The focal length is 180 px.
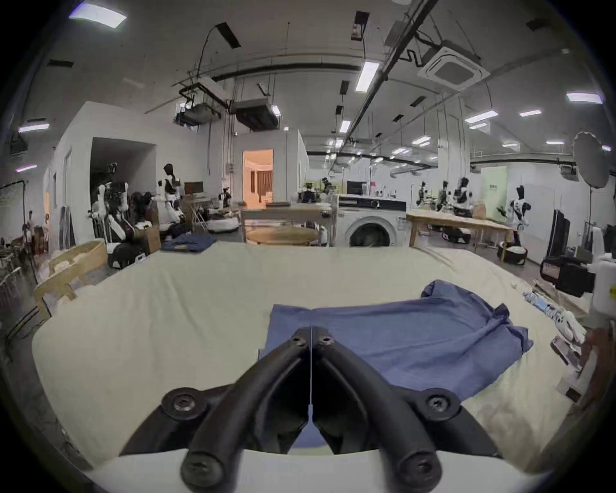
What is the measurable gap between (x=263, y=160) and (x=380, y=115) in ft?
21.102

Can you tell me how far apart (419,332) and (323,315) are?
0.230 meters

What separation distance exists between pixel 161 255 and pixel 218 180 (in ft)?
18.188

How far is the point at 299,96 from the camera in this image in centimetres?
601.8

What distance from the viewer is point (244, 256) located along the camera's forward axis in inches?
31.70

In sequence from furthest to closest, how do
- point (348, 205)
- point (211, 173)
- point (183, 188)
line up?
point (211, 173) → point (183, 188) → point (348, 205)

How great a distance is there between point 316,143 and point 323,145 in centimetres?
37.4

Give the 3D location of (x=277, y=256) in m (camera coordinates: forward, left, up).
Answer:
(0.834, 0.144, -0.046)

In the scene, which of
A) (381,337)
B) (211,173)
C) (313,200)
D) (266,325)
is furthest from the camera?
(211,173)

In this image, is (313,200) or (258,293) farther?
(313,200)

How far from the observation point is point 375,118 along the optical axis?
7498 millimetres

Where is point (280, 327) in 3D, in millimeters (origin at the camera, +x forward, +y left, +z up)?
(368, 60, -175)

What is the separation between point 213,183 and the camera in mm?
5315

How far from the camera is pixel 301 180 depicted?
271.15 inches

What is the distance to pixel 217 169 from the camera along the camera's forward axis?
521.3cm

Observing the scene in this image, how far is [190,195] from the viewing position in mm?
4244

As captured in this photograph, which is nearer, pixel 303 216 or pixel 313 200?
pixel 303 216

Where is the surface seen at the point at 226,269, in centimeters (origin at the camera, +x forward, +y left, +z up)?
(66.4, 31.8, -8.7)

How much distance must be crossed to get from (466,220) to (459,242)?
8.521ft

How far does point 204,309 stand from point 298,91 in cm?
829.4

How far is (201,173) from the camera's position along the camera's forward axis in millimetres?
5061

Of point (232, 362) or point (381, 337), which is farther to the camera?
point (381, 337)

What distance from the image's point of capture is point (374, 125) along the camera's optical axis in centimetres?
767.7
